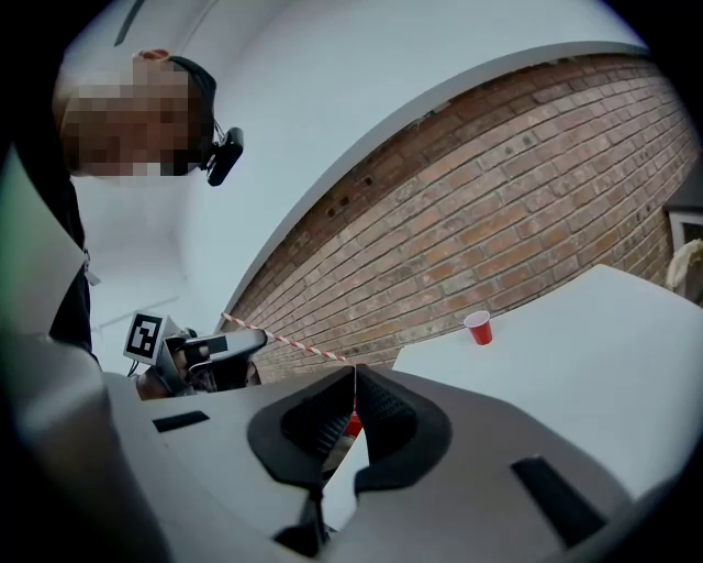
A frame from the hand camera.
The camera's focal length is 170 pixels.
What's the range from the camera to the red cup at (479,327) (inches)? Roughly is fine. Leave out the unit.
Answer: 15
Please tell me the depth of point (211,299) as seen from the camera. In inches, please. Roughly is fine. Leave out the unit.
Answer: 54
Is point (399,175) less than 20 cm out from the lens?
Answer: no
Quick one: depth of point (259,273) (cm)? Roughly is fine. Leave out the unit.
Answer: 106
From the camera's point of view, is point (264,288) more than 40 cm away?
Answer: yes
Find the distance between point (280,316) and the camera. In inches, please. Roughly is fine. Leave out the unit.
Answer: 42
